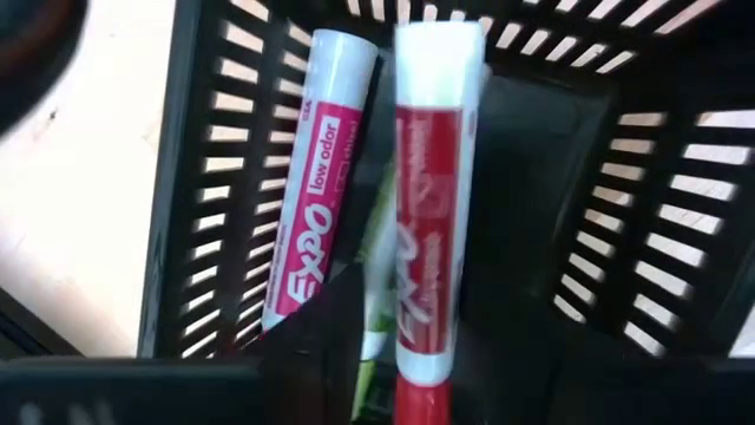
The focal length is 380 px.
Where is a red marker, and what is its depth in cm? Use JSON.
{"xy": [427, 224], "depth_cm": 8.5}
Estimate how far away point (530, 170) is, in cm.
11.6
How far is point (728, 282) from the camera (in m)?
0.069
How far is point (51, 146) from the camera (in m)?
0.135
